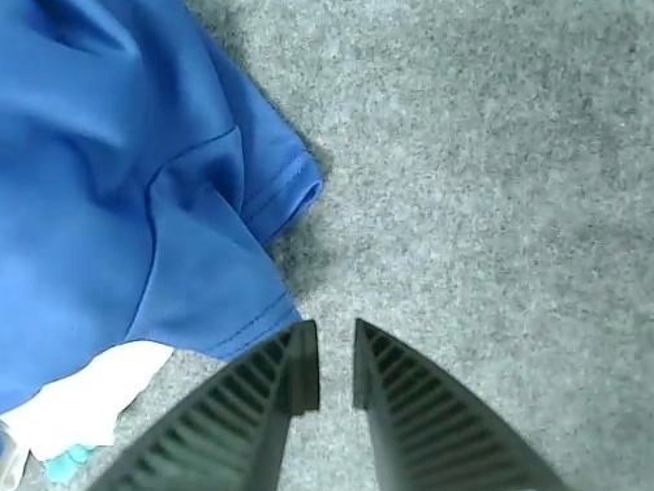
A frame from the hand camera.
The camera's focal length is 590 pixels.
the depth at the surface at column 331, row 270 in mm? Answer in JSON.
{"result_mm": 249}

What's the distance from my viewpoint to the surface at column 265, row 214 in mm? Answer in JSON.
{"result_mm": 242}

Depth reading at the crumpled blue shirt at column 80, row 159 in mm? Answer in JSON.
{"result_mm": 170}

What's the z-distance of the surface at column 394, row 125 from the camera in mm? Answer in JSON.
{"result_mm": 235}

